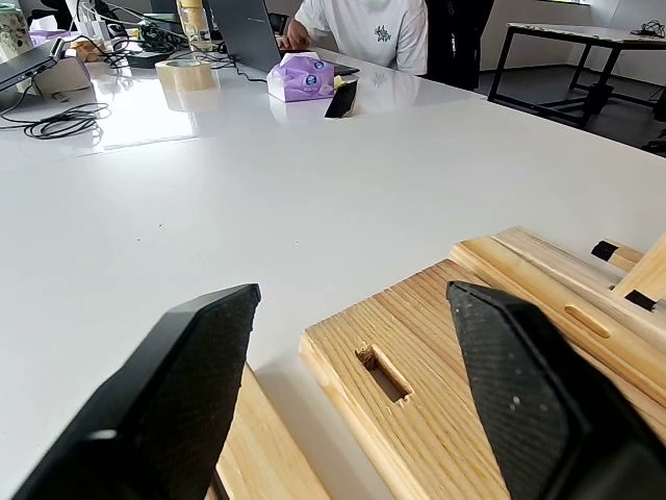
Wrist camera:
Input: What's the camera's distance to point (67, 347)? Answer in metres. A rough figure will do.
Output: 0.21 metres from the camera.
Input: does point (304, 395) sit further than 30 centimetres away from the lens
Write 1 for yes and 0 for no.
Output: 0
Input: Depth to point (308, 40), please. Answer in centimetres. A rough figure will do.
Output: Approximately 107 centimetres.
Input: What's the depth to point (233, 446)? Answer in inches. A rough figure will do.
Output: 6 inches from the camera.
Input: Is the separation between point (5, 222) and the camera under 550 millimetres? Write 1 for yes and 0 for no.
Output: 1
